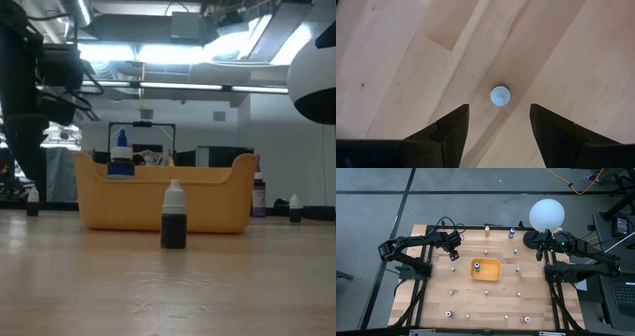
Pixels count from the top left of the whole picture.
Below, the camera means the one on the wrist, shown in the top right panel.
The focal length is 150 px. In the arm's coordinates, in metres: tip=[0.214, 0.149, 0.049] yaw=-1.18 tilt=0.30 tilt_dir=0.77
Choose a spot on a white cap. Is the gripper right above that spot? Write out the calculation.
White cap: at (500, 95)
Where the gripper would land: (501, 102)
Gap right in the picture ≈ -0.001 m
Gap up in the picture ≈ 0.007 m
Picture right, in the arm's axes = (cos(yaw), sin(yaw)) = (cos(-1.18), sin(-1.18)) = (0.381, -0.925)
Picture up, in the arm's axes = (-sin(yaw), cos(yaw)) = (0.925, 0.381)
Move = gap right × picture right + gap up × picture up = -0.001 × (0.381, -0.925) + 0.007 × (0.925, 0.381) = (0.006, 0.004) m
Target = tip + move = (0.214, 0.149) + (0.006, 0.004) = (0.220, 0.153) m
Distance to move = √(0.006² + 0.004²) = 0.007 m
Lined up (within 0.02 m)? 0.007 < 0.02, so yes
